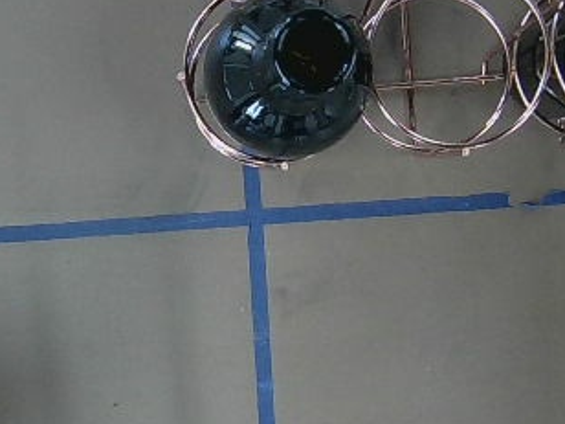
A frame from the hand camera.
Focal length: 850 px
- the point at column 44, row 28 observed depth: 51 centimetres.
- the point at column 435, row 133 camera depth: 52 centimetres.
- straight-line distance the point at column 68, row 287 to the point at column 44, row 28: 16 centimetres.
- the point at column 459, row 66 / the point at column 435, row 133 distance: 4 centimetres.
